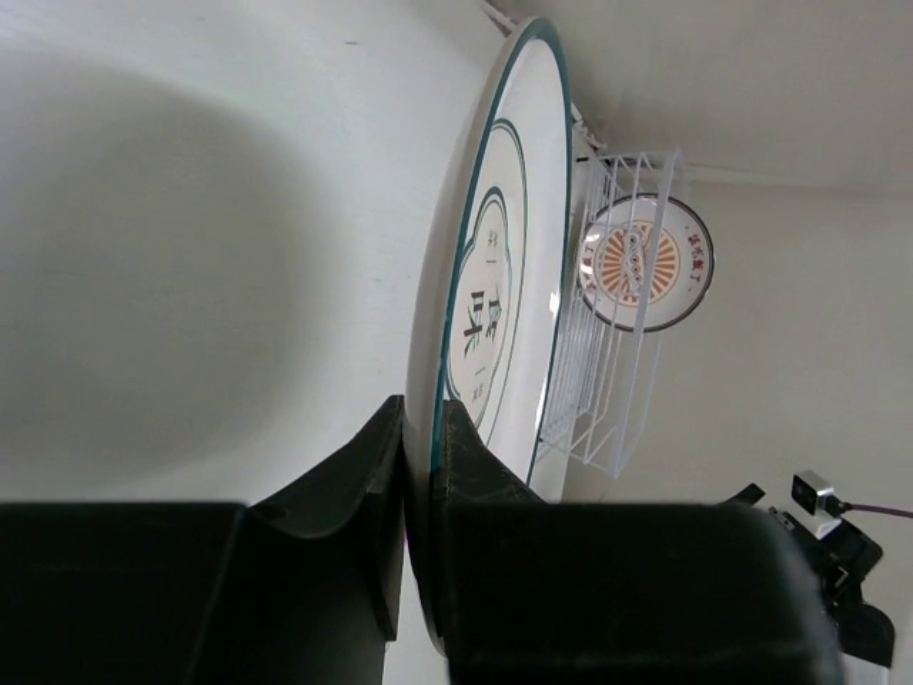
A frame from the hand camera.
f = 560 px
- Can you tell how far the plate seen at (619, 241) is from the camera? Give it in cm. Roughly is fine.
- Maybe 73cm.
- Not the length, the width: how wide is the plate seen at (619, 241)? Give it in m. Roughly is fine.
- About 0.18m.
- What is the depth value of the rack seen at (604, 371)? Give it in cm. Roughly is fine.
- Close to 99cm.
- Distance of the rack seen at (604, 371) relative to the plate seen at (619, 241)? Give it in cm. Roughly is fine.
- roughly 32cm
